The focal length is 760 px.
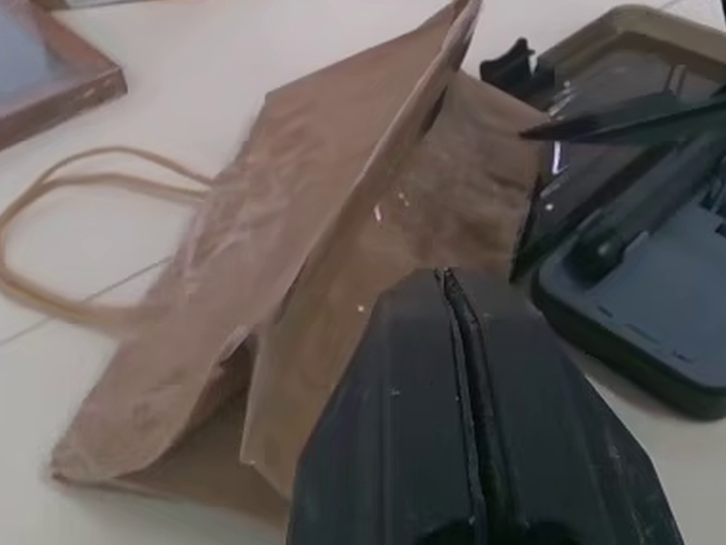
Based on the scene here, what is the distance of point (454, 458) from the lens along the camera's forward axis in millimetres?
63

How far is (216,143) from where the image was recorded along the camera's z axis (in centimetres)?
35.9

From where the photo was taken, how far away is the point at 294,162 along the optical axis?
0.29 meters

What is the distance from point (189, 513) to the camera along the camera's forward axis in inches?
8.84

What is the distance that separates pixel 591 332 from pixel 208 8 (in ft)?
1.09

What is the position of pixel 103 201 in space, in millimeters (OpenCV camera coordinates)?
(-115, -32, 337)

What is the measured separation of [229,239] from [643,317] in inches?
5.68

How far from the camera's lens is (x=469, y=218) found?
0.27 m

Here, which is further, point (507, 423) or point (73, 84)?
point (73, 84)

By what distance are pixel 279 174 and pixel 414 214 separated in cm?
6.2

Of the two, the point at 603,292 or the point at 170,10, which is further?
the point at 170,10

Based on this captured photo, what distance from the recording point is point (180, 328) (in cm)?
25.0

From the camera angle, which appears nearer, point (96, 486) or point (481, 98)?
point (96, 486)

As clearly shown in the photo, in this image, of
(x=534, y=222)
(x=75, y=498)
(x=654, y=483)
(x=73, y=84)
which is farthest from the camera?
(x=73, y=84)

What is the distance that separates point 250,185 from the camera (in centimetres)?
29.8

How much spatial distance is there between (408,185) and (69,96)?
0.705ft

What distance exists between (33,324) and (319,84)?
152 mm

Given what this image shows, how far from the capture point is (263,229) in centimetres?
26.5

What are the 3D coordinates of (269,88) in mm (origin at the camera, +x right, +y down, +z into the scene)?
(-49, -96, 391)

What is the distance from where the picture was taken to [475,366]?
0.07 m

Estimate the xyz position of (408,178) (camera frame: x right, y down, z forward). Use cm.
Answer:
(1.6, -3.3, 26.5)

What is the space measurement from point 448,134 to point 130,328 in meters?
0.14

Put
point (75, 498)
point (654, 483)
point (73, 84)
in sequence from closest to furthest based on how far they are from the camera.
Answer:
point (654, 483), point (75, 498), point (73, 84)
